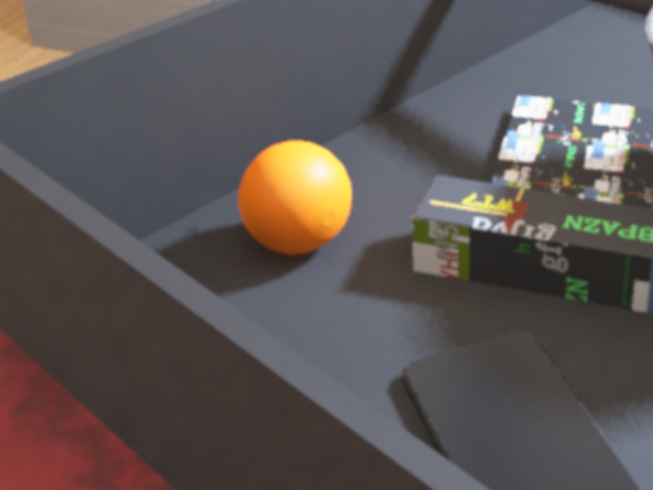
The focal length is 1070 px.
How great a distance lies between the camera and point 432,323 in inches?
21.25

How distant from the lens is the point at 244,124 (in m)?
0.631

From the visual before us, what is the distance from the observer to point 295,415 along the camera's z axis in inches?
13.97

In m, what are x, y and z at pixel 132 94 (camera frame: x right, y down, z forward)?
(-0.101, -0.079, 0.569)

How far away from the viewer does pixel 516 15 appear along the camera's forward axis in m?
0.768

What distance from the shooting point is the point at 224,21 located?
0.588 meters

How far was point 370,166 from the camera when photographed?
2.165 ft

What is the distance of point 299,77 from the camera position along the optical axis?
25.38 inches

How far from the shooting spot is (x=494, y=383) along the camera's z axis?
49.1cm

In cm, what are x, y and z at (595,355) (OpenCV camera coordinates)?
(12.9, 5.4, 51.1)

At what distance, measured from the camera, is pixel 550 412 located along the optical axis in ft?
1.557

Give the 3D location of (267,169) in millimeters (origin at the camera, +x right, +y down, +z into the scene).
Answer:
(-31, -39, 561)
